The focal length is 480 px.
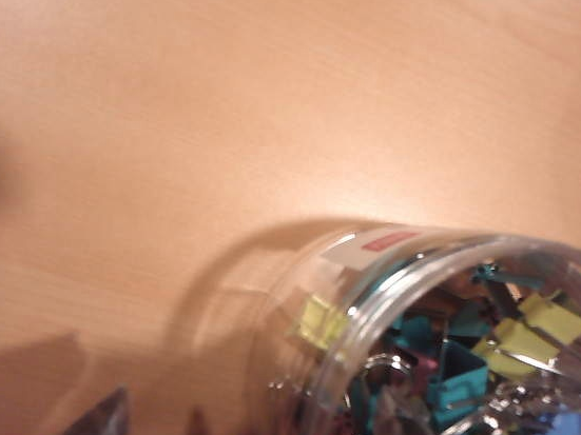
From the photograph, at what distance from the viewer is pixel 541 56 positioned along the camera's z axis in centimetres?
18.5

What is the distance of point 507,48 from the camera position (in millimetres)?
182

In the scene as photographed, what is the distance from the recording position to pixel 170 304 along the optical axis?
0.493 feet

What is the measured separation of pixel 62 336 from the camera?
0.143m

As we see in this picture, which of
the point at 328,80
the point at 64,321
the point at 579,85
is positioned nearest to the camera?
the point at 64,321

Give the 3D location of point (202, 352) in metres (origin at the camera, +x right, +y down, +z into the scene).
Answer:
(-0.028, 0.043, 0.152)

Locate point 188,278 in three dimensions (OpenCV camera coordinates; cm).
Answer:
(-3.2, 1.9, 15.2)

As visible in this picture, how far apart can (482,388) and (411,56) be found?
11.4 cm

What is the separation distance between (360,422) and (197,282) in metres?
0.064

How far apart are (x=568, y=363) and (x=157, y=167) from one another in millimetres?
130

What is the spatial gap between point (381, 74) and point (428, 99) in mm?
20

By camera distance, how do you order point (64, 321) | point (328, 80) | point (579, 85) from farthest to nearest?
point (579, 85) > point (328, 80) > point (64, 321)

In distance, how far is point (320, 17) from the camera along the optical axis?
0.541ft

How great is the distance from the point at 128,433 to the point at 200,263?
55mm

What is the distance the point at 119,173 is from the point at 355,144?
7.8cm

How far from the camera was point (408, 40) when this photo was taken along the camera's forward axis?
0.172m

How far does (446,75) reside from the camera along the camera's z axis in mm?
175

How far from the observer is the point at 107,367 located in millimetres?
146

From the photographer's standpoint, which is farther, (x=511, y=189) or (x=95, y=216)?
(x=511, y=189)

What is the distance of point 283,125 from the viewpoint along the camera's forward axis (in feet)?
0.526

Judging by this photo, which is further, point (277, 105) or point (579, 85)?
point (579, 85)

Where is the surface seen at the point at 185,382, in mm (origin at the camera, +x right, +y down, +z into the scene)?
(-33, 52, 151)

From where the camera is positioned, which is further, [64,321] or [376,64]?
[376,64]
